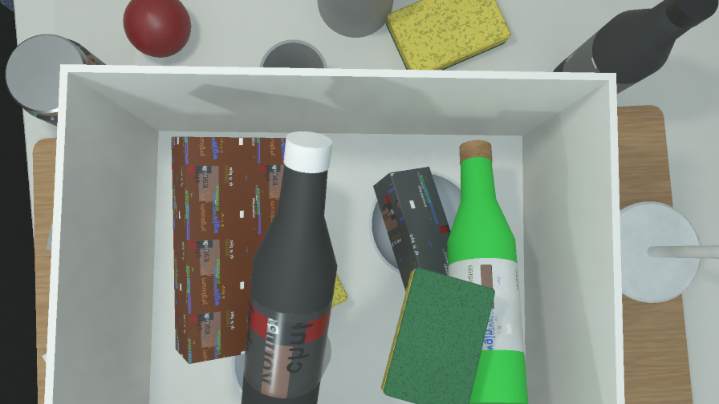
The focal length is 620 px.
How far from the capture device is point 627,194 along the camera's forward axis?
666 millimetres

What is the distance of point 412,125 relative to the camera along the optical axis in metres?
0.615

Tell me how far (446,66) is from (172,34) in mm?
285

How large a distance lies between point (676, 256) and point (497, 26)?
0.293 m

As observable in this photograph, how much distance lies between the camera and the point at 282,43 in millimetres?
586

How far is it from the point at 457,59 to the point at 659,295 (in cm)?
32.5

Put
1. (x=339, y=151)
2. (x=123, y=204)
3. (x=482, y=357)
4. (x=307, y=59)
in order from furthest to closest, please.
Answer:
(x=339, y=151) → (x=307, y=59) → (x=123, y=204) → (x=482, y=357)

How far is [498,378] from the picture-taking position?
0.482 meters

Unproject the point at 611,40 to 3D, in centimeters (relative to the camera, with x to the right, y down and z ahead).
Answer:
(21.5, -13.8, 52.5)

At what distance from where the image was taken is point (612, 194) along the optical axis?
44.2 centimetres

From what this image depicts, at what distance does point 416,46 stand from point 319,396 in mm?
379

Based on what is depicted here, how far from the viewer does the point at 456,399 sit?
460 millimetres

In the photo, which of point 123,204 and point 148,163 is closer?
point 123,204

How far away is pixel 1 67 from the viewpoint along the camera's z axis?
1.035m

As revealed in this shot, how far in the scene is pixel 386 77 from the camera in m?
0.445

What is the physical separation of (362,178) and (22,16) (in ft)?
1.336

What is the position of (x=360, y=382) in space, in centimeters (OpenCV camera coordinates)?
(0.1, 18.8, 63.9)

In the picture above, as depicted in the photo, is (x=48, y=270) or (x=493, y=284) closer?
(x=493, y=284)

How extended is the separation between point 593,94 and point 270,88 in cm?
25.0

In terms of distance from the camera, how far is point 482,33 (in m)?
0.651

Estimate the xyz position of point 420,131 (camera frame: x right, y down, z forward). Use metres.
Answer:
(0.064, -0.074, 0.647)

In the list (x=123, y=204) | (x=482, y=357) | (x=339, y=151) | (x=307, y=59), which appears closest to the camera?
(x=482, y=357)

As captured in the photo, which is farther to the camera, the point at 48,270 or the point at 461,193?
the point at 48,270
